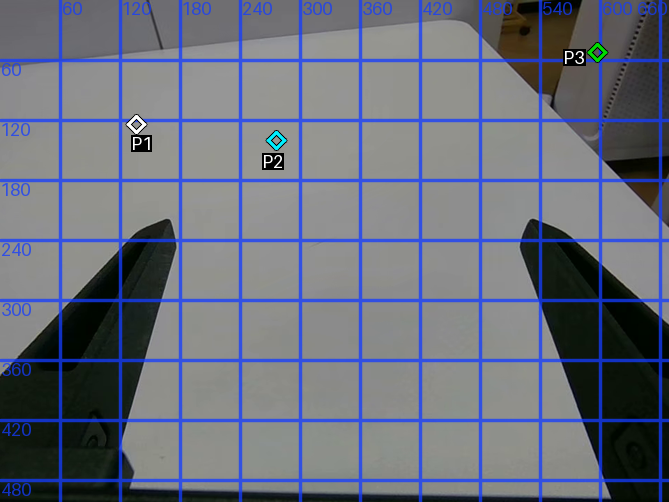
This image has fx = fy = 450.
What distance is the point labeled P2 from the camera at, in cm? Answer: 45.1
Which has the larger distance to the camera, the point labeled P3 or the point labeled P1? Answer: point labeled P3
